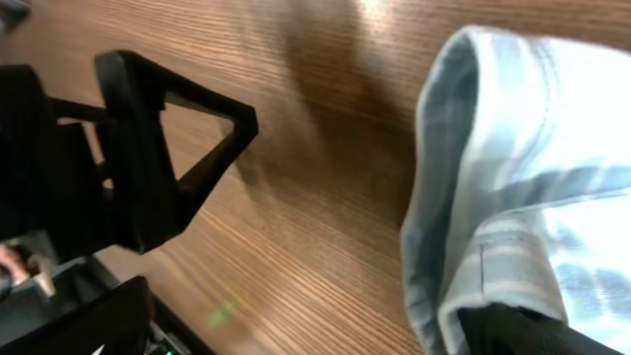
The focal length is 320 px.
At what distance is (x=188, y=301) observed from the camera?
396 mm

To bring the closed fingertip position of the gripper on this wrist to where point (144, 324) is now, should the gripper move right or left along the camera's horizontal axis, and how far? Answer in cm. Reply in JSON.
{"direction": "left", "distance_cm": 4.7}

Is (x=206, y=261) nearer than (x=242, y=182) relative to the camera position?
No

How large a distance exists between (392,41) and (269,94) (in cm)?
8.9

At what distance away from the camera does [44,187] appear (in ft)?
0.319

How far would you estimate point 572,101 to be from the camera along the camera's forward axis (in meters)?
0.104

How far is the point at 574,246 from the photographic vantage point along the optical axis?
12.4 centimetres

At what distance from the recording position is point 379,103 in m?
0.167

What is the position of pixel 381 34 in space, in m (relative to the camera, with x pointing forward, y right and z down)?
(0.155, 0.033, -0.070)

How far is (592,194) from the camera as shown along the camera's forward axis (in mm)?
119

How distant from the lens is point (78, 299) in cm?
185.1

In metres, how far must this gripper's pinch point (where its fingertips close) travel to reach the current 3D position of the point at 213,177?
0.070

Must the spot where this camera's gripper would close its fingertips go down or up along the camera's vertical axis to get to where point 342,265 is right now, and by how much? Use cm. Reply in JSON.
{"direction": "down", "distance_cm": 2.7}

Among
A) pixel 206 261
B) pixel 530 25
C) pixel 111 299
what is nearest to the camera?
pixel 111 299

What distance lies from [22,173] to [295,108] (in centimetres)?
13.7

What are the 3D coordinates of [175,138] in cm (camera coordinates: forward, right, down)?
(29.4, -12.6, -3.5)

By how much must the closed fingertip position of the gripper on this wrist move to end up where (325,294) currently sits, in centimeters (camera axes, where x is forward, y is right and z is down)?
(14.6, 1.0, 5.4)

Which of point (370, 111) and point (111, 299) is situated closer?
point (111, 299)

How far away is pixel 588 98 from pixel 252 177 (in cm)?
19.9

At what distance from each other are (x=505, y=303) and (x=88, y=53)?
0.432m

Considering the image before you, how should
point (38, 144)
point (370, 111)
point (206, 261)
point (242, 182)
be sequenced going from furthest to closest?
point (206, 261) → point (242, 182) → point (370, 111) → point (38, 144)

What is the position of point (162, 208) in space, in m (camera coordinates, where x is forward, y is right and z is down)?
(0.111, -0.052, 0.011)

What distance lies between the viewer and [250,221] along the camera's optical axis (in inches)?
10.49

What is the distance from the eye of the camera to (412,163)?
16.7 centimetres

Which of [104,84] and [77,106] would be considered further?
[77,106]

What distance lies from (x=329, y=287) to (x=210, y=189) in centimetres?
13.7

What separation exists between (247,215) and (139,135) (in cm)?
17.0
